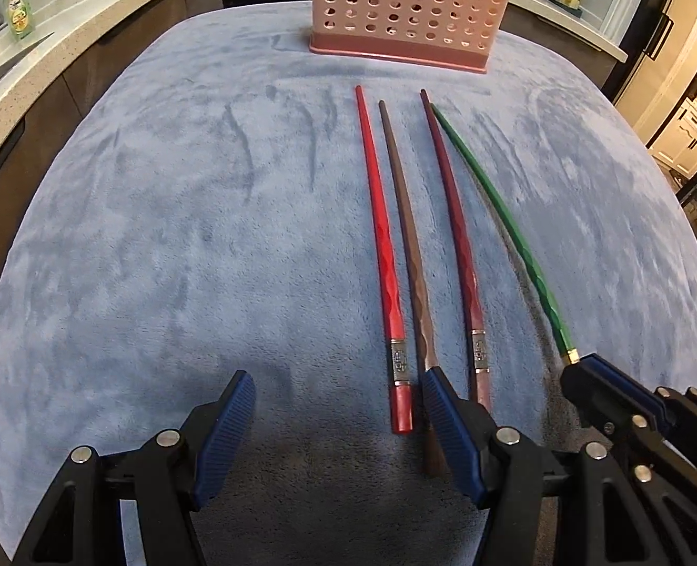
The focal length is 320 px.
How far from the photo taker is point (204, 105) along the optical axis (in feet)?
0.680

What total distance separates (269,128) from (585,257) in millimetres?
229

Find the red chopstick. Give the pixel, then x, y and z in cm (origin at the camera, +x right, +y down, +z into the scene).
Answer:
[381, 241], at (1.6, -2.1, 15.9)

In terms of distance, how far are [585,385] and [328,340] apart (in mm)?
119

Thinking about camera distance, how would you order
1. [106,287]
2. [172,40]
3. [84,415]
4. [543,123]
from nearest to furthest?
[84,415]
[106,287]
[543,123]
[172,40]

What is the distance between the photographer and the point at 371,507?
0.108m

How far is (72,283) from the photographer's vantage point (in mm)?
137

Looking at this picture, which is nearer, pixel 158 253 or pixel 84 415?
pixel 84 415

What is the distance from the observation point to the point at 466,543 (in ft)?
0.330

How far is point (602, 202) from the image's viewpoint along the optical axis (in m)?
0.200

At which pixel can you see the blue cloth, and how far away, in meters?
(152, 235), 0.154 meters

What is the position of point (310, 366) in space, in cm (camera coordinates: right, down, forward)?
(-1.6, 3.5, 13.3)

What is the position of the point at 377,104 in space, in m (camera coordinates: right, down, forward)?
(0.023, -0.134, 0.217)

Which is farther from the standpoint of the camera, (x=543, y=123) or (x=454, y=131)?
(x=543, y=123)

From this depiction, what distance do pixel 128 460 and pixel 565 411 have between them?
18.6cm

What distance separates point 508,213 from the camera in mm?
174

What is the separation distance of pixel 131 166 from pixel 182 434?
0.192 meters

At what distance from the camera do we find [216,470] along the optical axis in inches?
2.85

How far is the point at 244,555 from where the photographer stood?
3.65 inches
